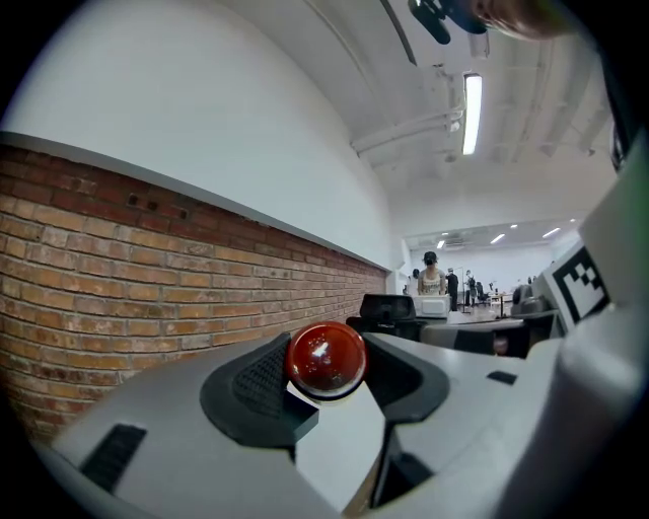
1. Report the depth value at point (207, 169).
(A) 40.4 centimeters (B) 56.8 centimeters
A
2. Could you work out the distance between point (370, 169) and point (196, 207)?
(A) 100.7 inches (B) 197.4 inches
A
